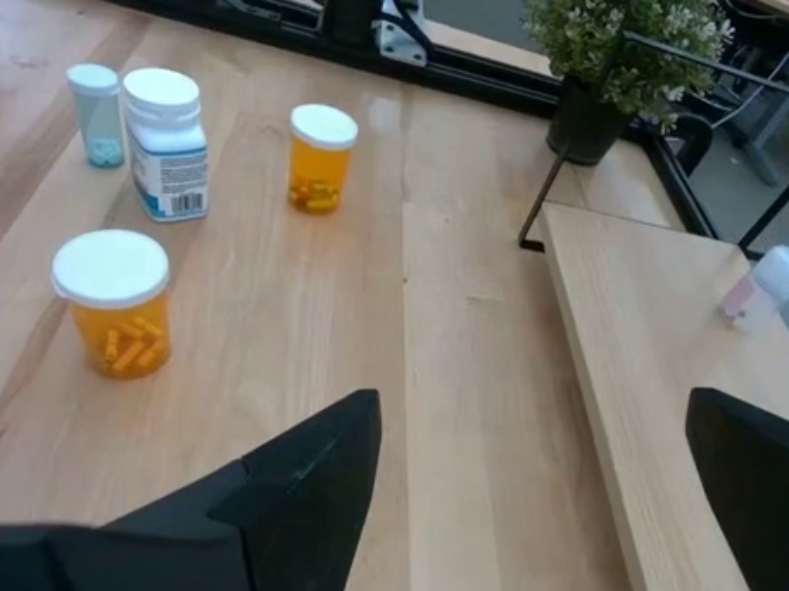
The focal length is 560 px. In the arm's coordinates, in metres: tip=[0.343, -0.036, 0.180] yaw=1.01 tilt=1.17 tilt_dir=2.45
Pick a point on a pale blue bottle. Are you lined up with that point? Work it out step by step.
Pale blue bottle: pixel (94, 83)
Where the gripper would land if lowered vertically: below the picture
Error right in the picture ≈ -0.223 m
Error up in the picture ≈ 0.277 m
Picture right, in the arm's axes = (cos(yaw), sin(yaw)) = (cos(1.01), sin(1.01)) = (0.532, 0.847)
Picture up, in the arm's axes = (-sin(yaw), cos(yaw)) = (-0.847, 0.532)
Move = error right × picture right + error up × picture up = -0.223 × (0.532, 0.847) + 0.277 × (-0.847, 0.532) = (-0.353, -0.042) m
Target = tip + move = (0.343, -0.036) + (-0.353, -0.042) = (-0.010, -0.078) m
Distance to move = √((-0.353)² + (-0.042)²) = 0.355 m
Lined up (within 0.02 m)? 0.355 ≥ 0.02, so no
